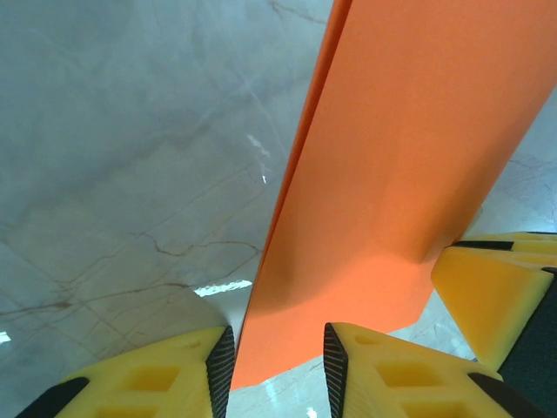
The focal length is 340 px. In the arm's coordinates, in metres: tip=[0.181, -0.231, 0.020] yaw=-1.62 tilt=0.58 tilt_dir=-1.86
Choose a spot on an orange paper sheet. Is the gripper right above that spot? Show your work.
Orange paper sheet: pixel (430, 89)
Spot straight below the gripper: (264, 323)
Error right in the picture ≈ 0.048 m
Error up in the picture ≈ 0.058 m
Picture right, in the arm's axes = (cos(yaw), sin(yaw)) = (cos(-1.62), sin(-1.62)) = (-0.049, -0.999)
Picture up, in the arm's axes = (-sin(yaw), cos(yaw)) = (0.999, -0.049)
Move = error right × picture right + error up × picture up = 0.048 × (-0.049, -0.999) + 0.058 × (0.999, -0.049) = (0.056, -0.051) m
New position = tip + move = (0.181, -0.231) + (0.056, -0.051) = (0.237, -0.282) m
Distance to move = √(0.056² + (-0.051)²) = 0.076 m
Lined up (within 0.02 m)? 0.076 ≥ 0.02, so no
